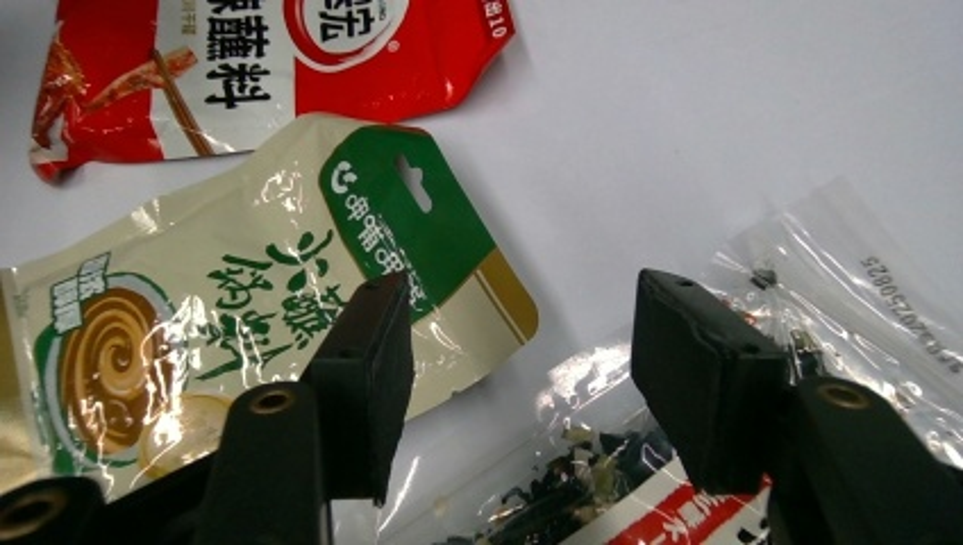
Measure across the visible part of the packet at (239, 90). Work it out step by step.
Real size ≈ 17.9 cm
Opposite edges: (39, 90), (466, 90)
Size in pixels = 466 − 39 = 427 px
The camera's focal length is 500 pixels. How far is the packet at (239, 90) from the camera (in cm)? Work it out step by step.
Distance from the camera = focal length × real size ÷ size in pixels = 500 × 17.9 ÷ 427 = 21.0 cm
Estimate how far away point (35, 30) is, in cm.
25.1
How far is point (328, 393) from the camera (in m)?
0.070
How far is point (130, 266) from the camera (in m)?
0.178
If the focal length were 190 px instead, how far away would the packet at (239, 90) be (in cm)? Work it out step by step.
Distance from the camera = focal length × real size ÷ size in pixels = 190 × 17.9 ÷ 427 = 8.0 cm
